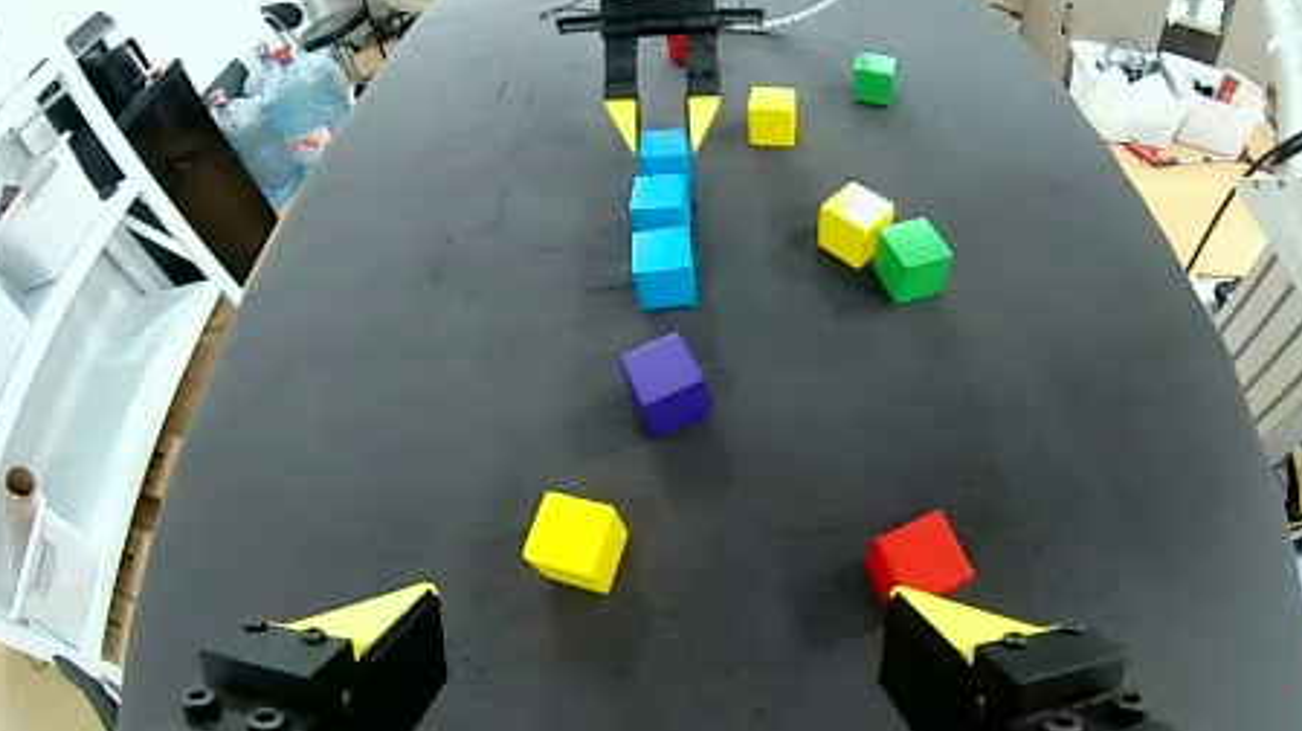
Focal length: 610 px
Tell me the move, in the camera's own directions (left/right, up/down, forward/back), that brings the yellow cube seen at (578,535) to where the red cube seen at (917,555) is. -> Right: 5.1 inches, down: 0.2 inches, back: 0.9 inches.
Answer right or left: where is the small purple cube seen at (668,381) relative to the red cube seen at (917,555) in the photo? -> Left.
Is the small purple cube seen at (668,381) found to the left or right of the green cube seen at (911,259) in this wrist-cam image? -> Left.
